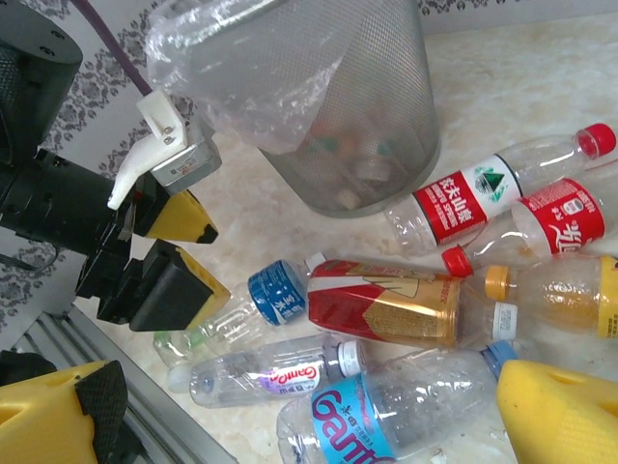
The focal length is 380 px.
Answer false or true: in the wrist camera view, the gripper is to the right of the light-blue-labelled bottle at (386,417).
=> false
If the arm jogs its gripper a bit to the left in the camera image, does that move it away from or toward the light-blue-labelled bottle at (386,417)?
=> away from
